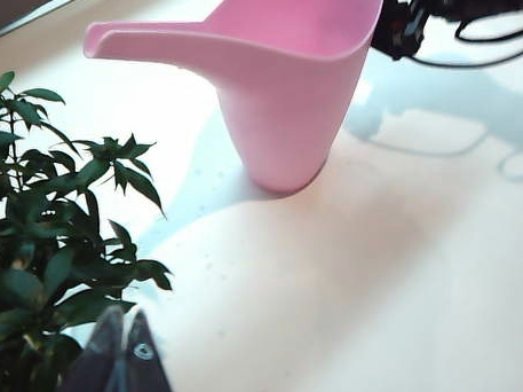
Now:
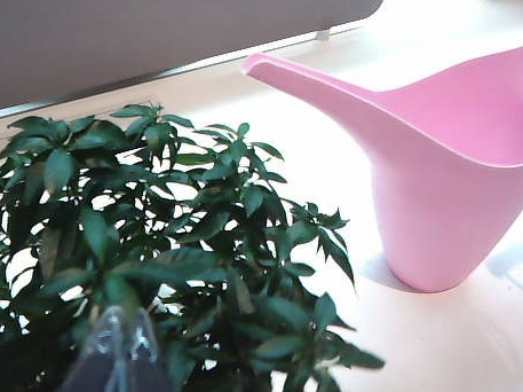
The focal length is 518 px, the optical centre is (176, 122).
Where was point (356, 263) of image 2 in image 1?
[220, 180]
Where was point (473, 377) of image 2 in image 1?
[341, 255]
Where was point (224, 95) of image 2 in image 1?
[65, 47]
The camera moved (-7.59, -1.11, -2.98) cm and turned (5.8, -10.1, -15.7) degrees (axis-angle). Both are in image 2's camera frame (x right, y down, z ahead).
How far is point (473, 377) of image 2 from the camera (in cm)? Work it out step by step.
In image 1: (341, 255)
Lens distortion: small
Corrected for the turn = (341, 255) rotated by (-5.8, 10.1, 15.7) degrees = (400, 382)
Shift in x = 400 - 473 = -73 px
Pixels from centre = 400 - 176 = 224 px
Depth = (focal length · move right - pixels from centre · move ahead) / shift = (518 · (-7.59) - 224 · (-2.98)) / (-73) = (-3931.62 - (-667.52)) / (-73) = -3264.1 / (-73) = 44.7 cm
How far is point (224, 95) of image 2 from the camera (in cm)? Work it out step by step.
In image 1: (65, 47)
Lens distortion: small
Corrected for the turn = (65, 47) rotated by (-5.8, 10.1, 15.7) degrees = (174, 86)
Shift in x = 174 - 224 = -50 px
Pixels from centre = 174 - 176 = -2 px
Depth = (focal length · move right - pixels from centre · move ahead) / shift = (518 · (-7.59) - (-2) · (-2.98)) / (-50) = (-3931.62 - 5.96) / (-50) = -3937.58 / (-50) = 78.8 cm
